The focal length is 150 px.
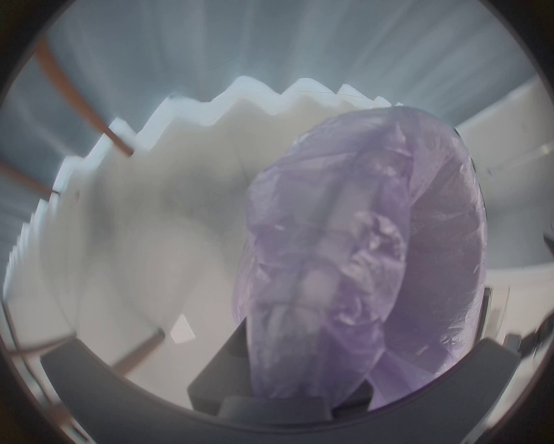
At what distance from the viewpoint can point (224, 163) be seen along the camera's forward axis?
31.3 centimetres

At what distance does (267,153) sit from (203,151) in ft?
0.501

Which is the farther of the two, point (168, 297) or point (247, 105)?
point (247, 105)

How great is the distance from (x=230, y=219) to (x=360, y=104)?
0.701 m

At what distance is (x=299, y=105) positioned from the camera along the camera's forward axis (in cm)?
41.2

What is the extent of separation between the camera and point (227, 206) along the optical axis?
0.978 ft

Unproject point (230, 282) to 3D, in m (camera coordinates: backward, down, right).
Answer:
(-0.277, 0.119, -0.091)

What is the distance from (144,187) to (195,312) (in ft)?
0.957

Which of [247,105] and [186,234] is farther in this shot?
[247,105]

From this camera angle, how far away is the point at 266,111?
37.0 centimetres

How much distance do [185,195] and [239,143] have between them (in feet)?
0.572

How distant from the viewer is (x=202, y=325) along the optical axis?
252mm

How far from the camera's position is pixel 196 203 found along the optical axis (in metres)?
0.285

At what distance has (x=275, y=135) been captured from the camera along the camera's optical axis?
1.179 feet

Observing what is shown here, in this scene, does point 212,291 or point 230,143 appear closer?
point 212,291

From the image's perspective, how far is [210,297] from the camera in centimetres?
26.4

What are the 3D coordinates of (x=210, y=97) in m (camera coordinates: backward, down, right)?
(-0.294, -0.317, -0.169)

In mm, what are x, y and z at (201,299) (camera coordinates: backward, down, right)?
(-259, 153, -151)

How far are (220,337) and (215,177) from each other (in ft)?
1.123

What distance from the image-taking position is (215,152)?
0.312m

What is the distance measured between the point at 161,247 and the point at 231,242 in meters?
0.150
